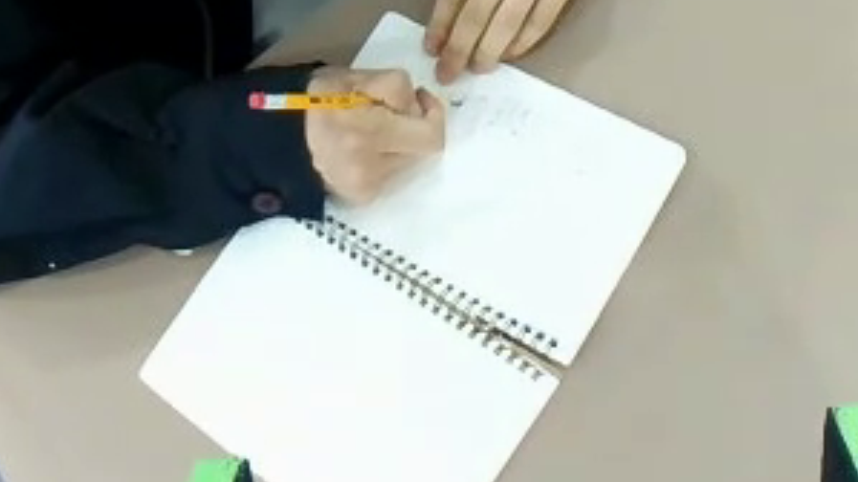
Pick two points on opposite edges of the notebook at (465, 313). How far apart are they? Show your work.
Actual size ~ 16.4 cm
Opposite edges: (328, 218), (562, 380)
Size in the image = sqrt((562 - 328)**2 + (380 - 218)**2) = 285 px
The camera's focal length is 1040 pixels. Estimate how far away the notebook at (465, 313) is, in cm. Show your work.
Distance from the camera = focal length * actual size / size in the image = 1040 * 16.4 / 285 = 59.8 cm
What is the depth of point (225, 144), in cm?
56.8
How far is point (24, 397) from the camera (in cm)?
60.2
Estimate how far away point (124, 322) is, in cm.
60.8
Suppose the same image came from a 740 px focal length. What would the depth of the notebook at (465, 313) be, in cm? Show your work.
Distance from the camera = focal length * actual size / size in the image = 740 * 16.4 / 285 = 42.6 cm
